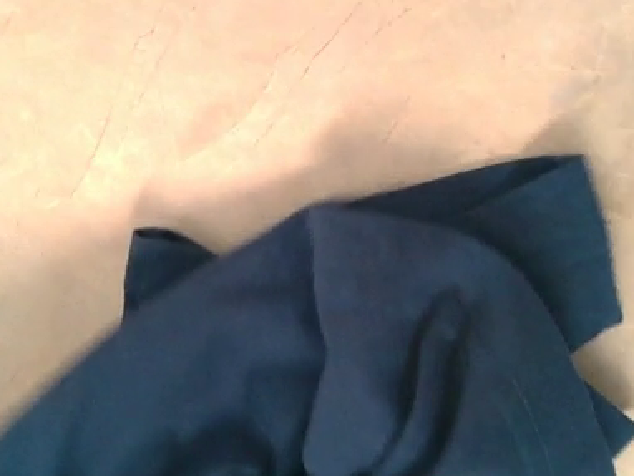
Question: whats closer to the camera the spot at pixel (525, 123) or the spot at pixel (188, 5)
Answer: The spot at pixel (525, 123).

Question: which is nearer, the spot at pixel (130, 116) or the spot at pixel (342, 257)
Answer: The spot at pixel (342, 257).

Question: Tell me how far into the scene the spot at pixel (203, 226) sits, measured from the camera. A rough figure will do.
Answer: 0.24m.

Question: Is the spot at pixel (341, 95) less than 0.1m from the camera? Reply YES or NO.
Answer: NO.

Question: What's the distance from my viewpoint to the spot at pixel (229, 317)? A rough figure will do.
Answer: 0.21m.

